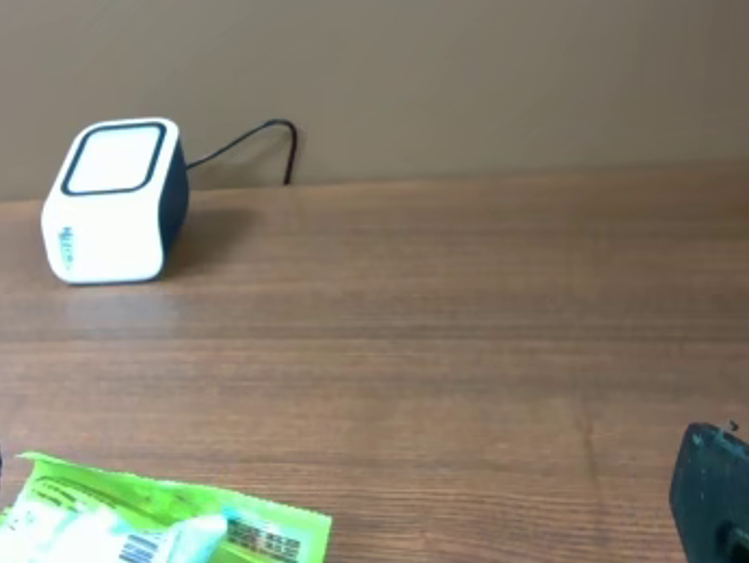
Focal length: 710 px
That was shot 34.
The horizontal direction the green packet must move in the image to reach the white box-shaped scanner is left.
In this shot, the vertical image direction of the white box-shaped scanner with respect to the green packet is up.
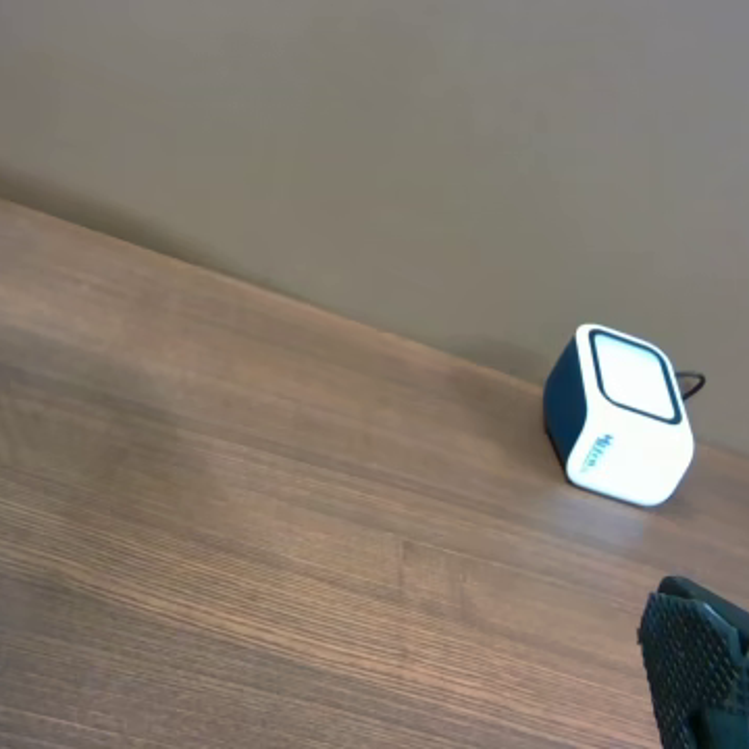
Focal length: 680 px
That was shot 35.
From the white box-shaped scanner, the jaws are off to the left as seen in the photo.
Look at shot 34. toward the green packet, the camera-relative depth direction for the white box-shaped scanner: closer
